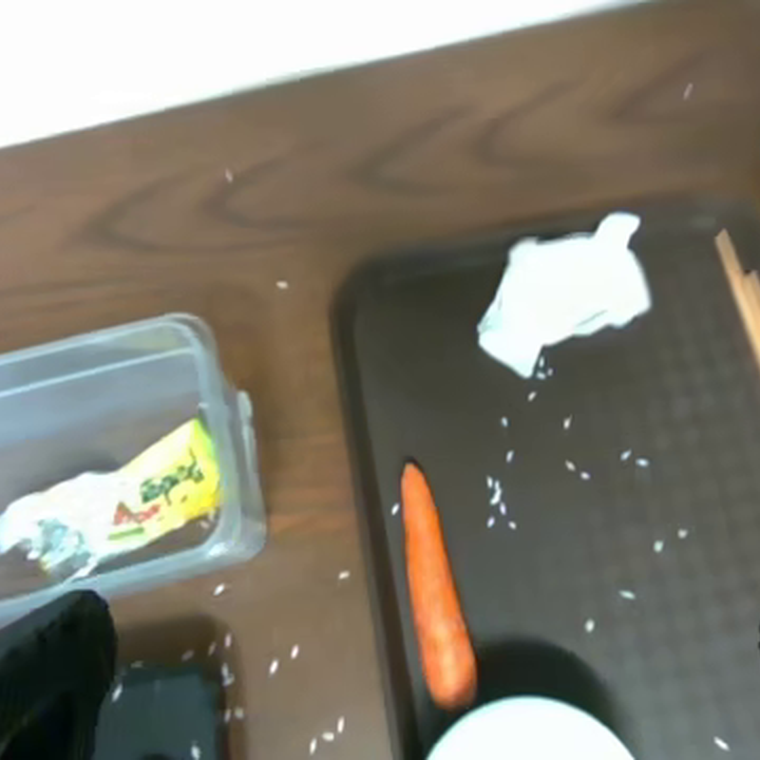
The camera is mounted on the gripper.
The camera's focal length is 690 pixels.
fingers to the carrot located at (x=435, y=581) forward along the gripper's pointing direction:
22.7 centimeters.
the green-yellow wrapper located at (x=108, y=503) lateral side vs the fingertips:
Left.
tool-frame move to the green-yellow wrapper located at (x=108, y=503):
Left: 19.9 centimeters; down: 17.4 centimeters; forward: 26.5 centimeters.
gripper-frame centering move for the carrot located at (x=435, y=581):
Left: 0.2 centimeters; down: 20.0 centimeters.
